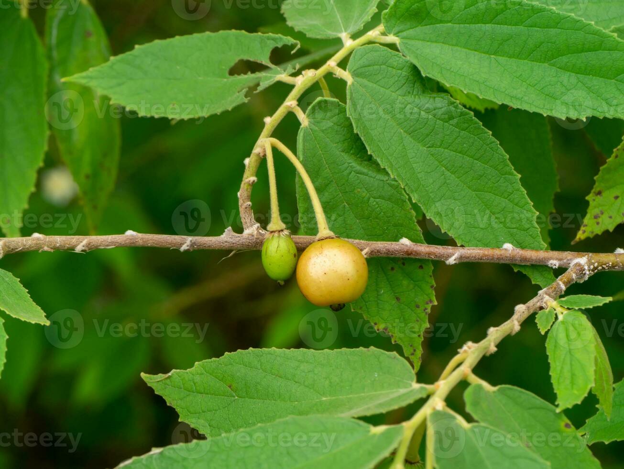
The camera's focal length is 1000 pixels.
(1) Please, the length of the fruit stalk near <308, 186>?
Solution: 23 millimetres
(2) Work out how long the green leaf near <287, 386> is.
Solution: 49 millimetres
(3) How much jaw opening does the green unripe fruit near <279, 255> require?
Solution: 7 millimetres
(4) I'd like the real length of the green unripe fruit near <279, 255>, please.
Solution: 10 millimetres
(5) How much is the width of the yellow ripe fruit near <332, 273>?
Solution: 14 millimetres
